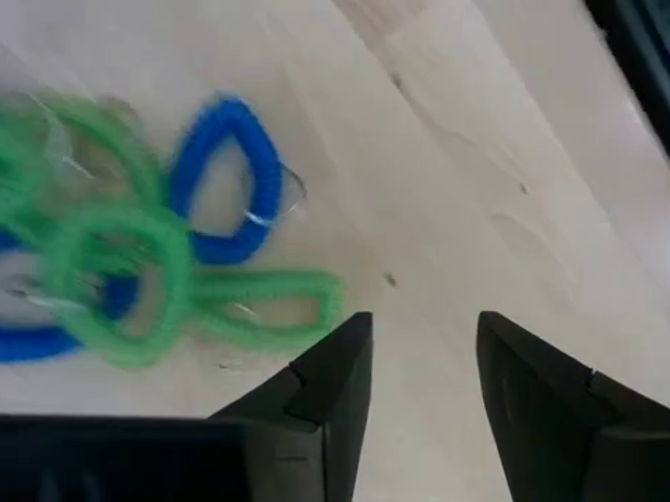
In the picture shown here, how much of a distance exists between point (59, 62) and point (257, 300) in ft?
0.318

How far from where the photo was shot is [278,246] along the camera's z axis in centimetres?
16.7

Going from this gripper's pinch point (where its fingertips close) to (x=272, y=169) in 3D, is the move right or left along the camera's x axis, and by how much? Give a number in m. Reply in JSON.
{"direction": "left", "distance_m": 0.042}

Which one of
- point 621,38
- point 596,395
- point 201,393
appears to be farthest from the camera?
point 621,38

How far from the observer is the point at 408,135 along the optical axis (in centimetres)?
17.5

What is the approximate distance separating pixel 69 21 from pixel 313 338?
5.05 inches

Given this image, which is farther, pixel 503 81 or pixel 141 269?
pixel 503 81

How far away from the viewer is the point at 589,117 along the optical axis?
19.3 cm

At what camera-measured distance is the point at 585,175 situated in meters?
0.195

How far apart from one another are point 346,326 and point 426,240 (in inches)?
3.73

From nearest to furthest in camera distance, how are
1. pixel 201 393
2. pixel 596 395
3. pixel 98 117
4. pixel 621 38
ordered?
pixel 596 395 < pixel 98 117 < pixel 201 393 < pixel 621 38

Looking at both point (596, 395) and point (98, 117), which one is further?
point (98, 117)

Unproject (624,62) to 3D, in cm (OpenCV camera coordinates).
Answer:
(13.4, -8.8, 19.6)

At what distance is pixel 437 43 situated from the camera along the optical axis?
174 mm

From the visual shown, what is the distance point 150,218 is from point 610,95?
19.9cm

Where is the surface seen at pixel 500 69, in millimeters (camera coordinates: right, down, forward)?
(68, -75, 181)

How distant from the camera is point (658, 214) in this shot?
0.207 metres

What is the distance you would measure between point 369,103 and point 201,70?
59mm

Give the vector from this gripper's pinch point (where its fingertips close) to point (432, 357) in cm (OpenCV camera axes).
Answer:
(2.0, 2.5, 7.8)

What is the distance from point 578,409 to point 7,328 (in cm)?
16.1

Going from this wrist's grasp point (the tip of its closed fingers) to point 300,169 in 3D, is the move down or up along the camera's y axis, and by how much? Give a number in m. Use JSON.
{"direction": "up", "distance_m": 0.050}

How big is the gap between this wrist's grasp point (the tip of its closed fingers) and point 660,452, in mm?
67

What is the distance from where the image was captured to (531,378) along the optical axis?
70 mm

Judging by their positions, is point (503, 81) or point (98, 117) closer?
point (98, 117)

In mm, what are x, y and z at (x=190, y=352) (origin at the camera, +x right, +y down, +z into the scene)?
(-50, 36, 164)

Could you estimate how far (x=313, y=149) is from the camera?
0.167 metres

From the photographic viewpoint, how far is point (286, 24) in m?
0.161
